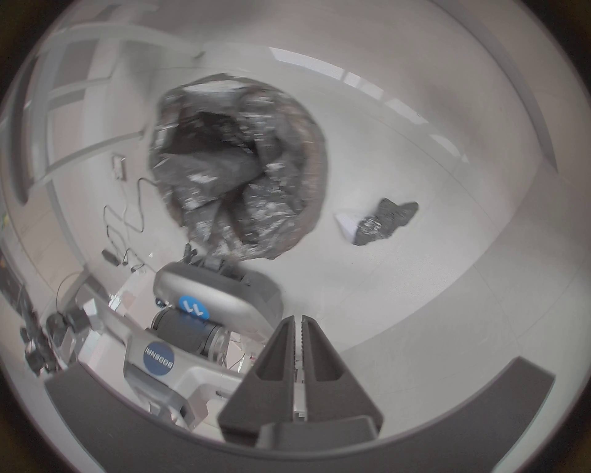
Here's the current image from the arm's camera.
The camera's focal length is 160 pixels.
Input: From the viewpoint of this shot, is the spot at (310,304) under 1 m away?
Output: Yes.
Input: The spot at (417,156) or the spot at (171,167), farther from camera?
Output: The spot at (417,156).
Input: The spot at (358,133) and the spot at (150,251): which of them is farther from the lens?
Output: The spot at (150,251).
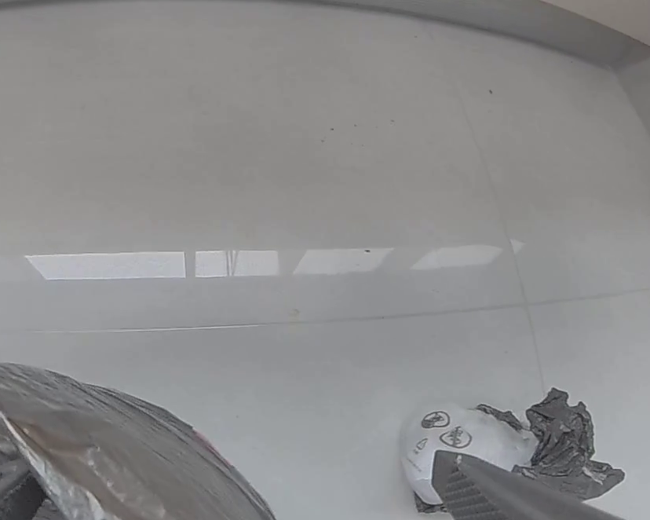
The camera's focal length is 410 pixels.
Input: From the viewpoint of this shot, is the spot at (344,307) under 0.8 m away?
Output: Yes.
Input: The spot at (40,265) or the spot at (301,27), farther from camera?
Output: The spot at (301,27).
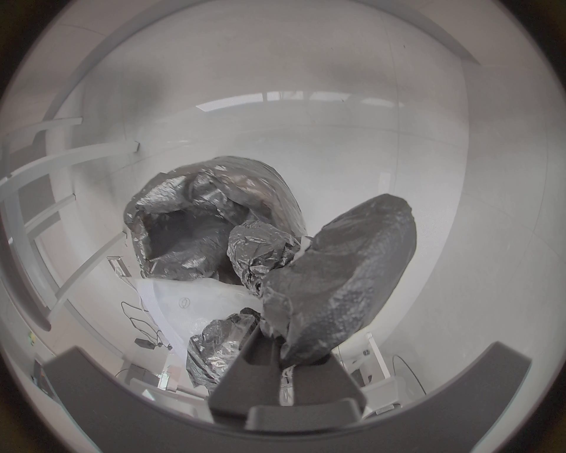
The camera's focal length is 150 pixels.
Input: From the viewpoint of this shot, is the spot at (218,115) under 0.5 m away?
Output: Yes.
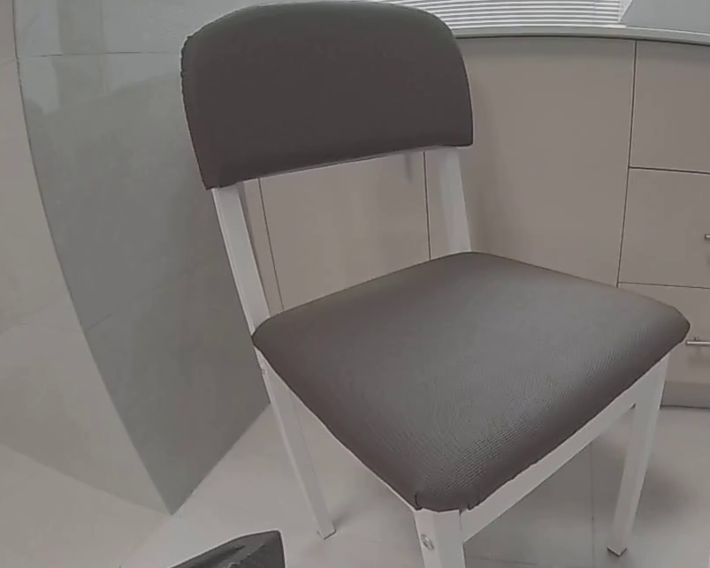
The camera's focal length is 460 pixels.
Input: From the viewpoint of this shot, is the spot at (422,487) under 0.18 m away?
Output: No.
